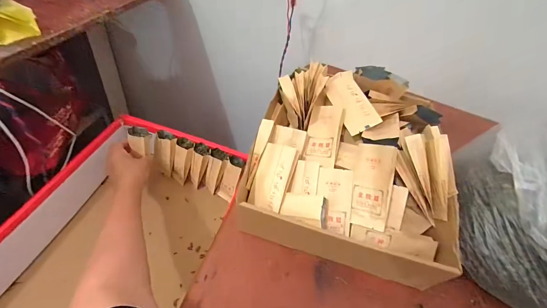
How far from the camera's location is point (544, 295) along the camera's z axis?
30.6 cm

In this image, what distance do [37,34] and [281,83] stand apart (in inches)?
15.68

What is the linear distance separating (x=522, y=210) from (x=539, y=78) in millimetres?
472

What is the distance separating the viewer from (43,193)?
455 millimetres

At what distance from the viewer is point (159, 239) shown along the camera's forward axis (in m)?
0.51

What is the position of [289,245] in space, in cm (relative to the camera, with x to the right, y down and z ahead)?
(2.2, 13.1, 36.8)

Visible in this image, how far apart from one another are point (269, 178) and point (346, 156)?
0.12 meters

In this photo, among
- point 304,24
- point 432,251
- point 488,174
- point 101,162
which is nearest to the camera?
point 432,251

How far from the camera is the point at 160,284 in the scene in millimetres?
458

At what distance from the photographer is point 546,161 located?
0.32 m

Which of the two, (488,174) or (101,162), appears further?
(101,162)

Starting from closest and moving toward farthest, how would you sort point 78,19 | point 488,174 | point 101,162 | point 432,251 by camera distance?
1. point 432,251
2. point 488,174
3. point 78,19
4. point 101,162

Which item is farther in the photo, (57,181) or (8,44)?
(57,181)

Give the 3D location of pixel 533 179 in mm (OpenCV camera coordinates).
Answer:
(325, 32, 320)

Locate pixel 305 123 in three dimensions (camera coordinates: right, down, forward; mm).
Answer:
(52, -49, 416)

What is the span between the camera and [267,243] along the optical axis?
14.43 inches

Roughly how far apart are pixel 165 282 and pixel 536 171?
58.5 centimetres

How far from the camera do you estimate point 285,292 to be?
1.098ft

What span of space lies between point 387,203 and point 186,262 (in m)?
0.39

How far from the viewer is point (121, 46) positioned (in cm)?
85.1

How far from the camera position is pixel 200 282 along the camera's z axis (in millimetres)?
336

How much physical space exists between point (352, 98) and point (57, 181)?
1.790ft

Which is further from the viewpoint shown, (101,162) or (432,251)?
(101,162)
